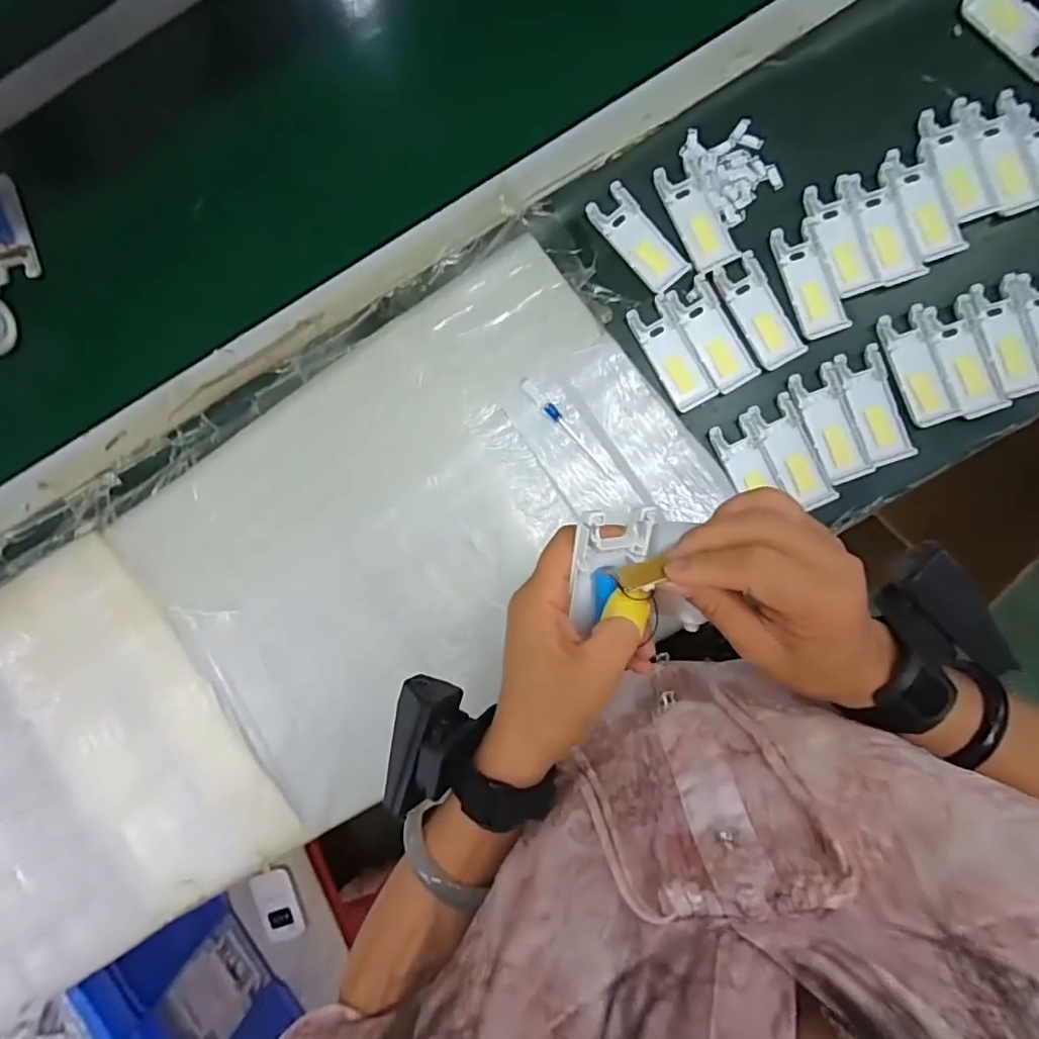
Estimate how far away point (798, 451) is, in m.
0.524
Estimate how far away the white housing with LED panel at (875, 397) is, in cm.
51.8
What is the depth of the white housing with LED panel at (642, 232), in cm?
53.8
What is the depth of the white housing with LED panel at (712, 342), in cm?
53.4
